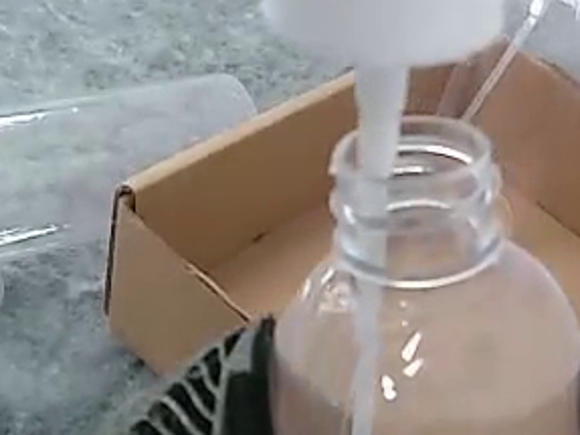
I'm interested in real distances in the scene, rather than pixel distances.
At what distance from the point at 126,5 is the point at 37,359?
0.166 metres

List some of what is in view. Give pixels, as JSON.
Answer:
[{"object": "clear open bottle", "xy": [433, 336]}]

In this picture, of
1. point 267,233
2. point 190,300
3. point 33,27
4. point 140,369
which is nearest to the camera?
point 190,300

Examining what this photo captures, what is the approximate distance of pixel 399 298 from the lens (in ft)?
0.339

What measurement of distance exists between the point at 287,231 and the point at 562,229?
0.103 meters

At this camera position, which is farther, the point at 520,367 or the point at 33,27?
the point at 33,27

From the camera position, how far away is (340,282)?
0.354 ft

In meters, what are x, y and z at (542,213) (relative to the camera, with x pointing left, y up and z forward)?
(-0.092, 0.001, 0.326)

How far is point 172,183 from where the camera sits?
0.238 meters

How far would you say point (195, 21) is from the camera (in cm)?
37.1

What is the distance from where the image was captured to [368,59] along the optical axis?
9.7 centimetres

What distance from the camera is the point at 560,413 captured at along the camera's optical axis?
106 mm

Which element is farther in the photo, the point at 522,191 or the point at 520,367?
the point at 522,191

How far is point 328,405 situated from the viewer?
11.0 cm

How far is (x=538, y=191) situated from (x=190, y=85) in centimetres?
13.4

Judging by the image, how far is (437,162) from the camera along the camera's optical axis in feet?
0.299

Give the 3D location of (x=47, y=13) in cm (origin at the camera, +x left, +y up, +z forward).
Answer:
(9.0, 7.7, 35.5)

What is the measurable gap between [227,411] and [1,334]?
16.4 centimetres
